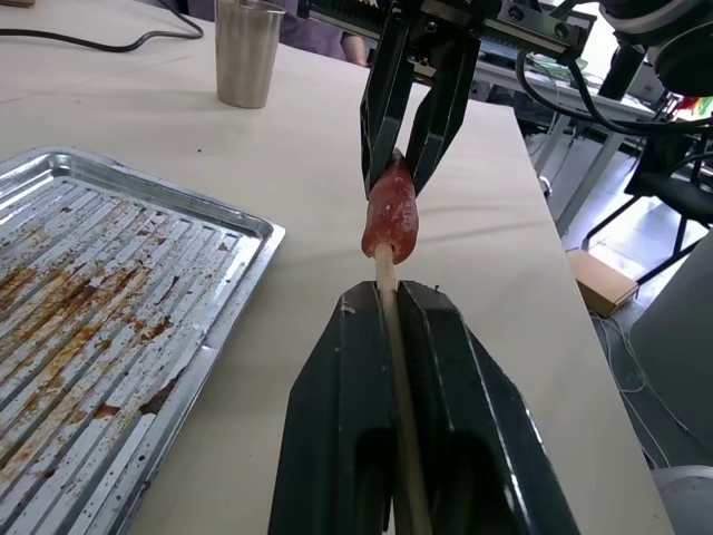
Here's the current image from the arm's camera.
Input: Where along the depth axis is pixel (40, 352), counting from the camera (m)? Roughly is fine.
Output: 0.15 m
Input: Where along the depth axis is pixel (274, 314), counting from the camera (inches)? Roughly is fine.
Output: 8 in
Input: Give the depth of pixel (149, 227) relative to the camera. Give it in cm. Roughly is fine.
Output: 22 cm
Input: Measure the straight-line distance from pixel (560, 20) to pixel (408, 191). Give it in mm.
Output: 88 mm
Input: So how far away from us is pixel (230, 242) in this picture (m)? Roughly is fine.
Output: 0.23 m
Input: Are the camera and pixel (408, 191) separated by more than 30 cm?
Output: nope
